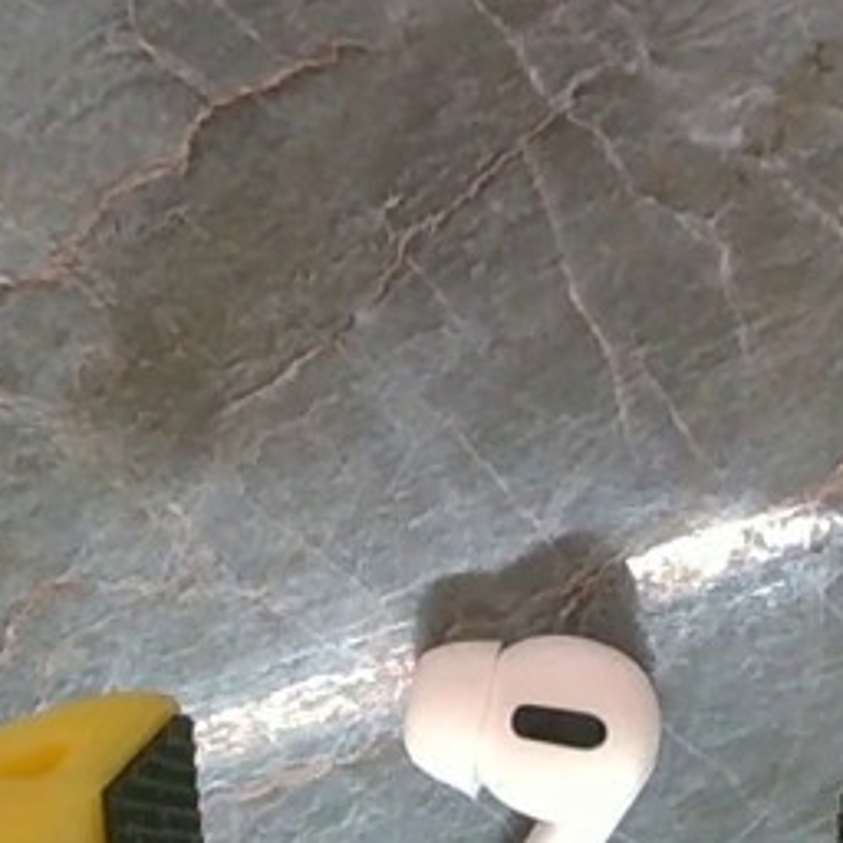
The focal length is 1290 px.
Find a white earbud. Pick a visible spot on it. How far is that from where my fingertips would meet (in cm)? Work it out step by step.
Where the fingertips would meet: pixel (522, 753), depth ≈ 9.3 cm
White earbud: pixel (544, 722), depth ≈ 11.0 cm
Ahead = object depth - fingertip depth = 11.0 - 9.3 = 1.7 cm
Right of the fingertips ≈ 0.2 cm
Down from the fingertips ≈ 0.3 cm
Distance = √(ahead² + right² + down²) = √(1.7² + 0.2² + 0.3²) = 1.7 cm
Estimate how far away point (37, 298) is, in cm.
10.8
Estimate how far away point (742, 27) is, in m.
0.102
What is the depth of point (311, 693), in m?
0.120
